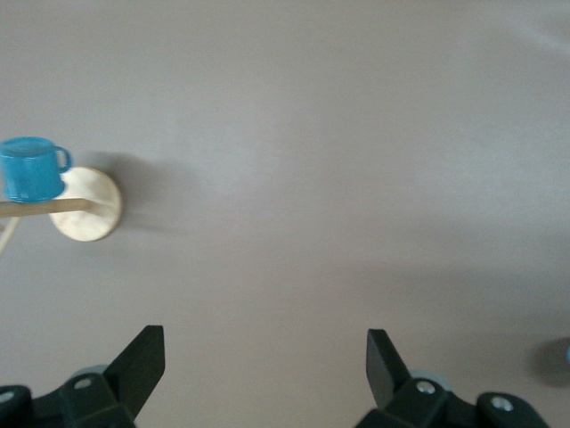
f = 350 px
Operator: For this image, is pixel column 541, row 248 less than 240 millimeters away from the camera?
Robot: No.
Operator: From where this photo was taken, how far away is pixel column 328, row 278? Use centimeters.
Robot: Approximately 58.3 centimeters.
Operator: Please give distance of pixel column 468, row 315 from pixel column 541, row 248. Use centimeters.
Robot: Approximately 15.6 centimeters.
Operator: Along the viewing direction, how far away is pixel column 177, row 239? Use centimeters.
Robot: Approximately 60.2 centimeters.
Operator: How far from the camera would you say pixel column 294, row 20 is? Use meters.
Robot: Approximately 0.550 meters.
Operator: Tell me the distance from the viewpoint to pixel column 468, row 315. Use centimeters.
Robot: Approximately 56.6 centimeters.
